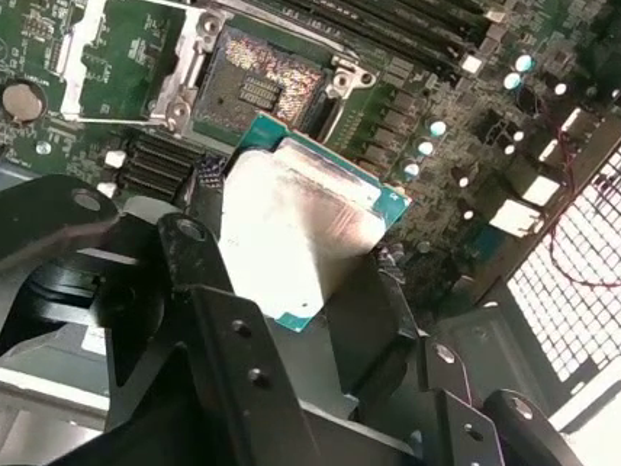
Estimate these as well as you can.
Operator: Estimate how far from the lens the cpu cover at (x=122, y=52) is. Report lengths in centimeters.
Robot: 28.5 cm
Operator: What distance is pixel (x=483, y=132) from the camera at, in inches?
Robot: 12.7 in
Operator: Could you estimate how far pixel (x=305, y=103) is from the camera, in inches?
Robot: 11.9 in
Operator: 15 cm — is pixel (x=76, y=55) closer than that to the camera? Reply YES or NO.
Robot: NO
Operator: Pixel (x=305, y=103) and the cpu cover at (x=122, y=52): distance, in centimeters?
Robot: 9.6 cm
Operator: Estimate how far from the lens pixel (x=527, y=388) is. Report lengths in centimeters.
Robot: 27.4 cm
